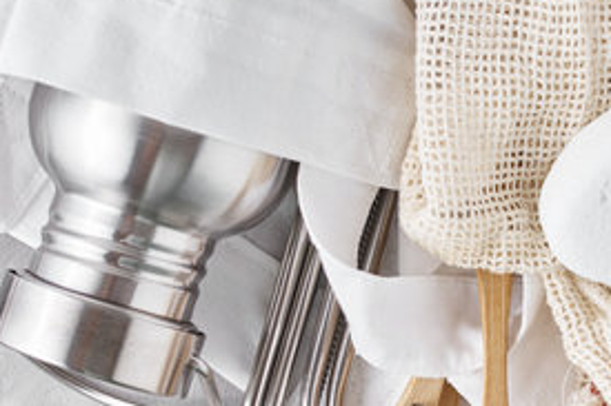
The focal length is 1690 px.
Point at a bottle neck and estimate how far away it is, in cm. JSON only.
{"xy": [121, 256], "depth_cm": 44.6}
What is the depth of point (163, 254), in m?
0.452
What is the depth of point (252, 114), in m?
0.438
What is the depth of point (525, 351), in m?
0.499
